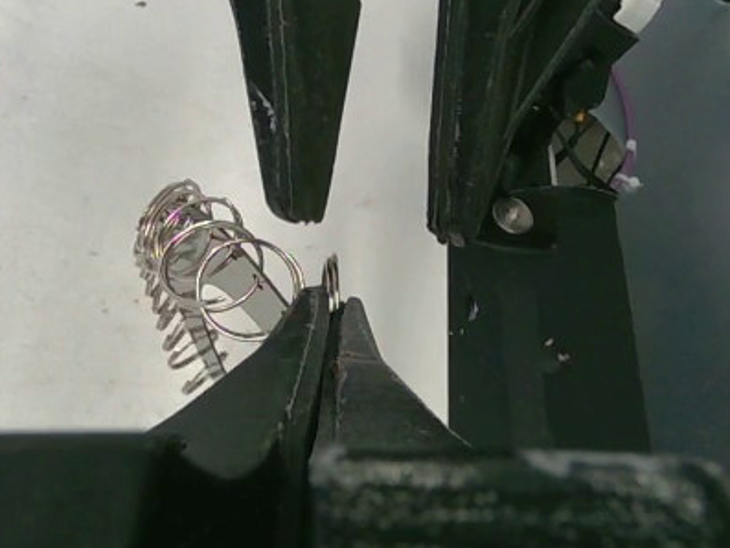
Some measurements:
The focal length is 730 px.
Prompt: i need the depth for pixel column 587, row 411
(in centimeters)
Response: 46.2cm, roughly.

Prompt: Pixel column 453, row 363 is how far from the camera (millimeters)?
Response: I'd estimate 455mm.

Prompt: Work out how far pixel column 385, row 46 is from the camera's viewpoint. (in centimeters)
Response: Its depth is about 57.0cm.

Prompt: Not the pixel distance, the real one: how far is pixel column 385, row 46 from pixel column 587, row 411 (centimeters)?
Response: Straight line: 31.4cm.

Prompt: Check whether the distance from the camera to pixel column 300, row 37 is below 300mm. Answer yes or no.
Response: Yes.

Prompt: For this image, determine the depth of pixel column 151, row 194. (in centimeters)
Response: It's 45.6cm away.

